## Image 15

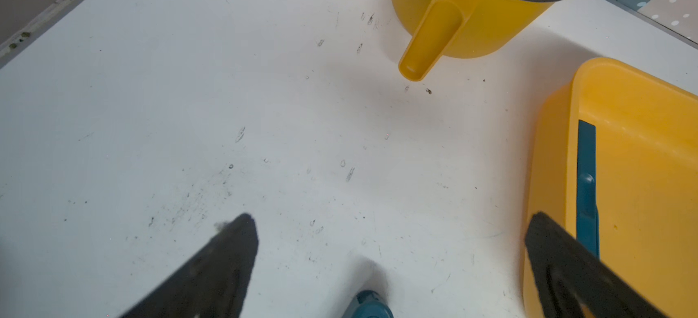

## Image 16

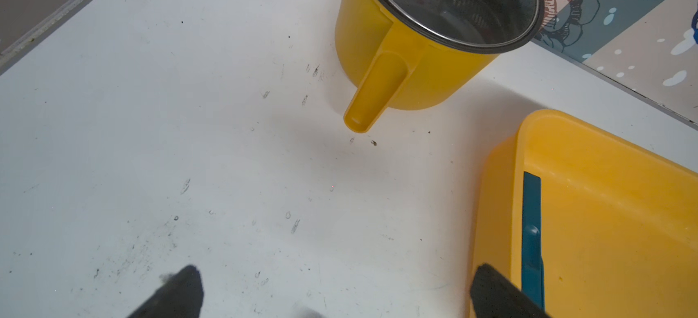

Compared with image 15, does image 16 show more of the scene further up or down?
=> Up
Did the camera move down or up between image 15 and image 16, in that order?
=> Up
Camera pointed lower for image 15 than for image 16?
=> Yes
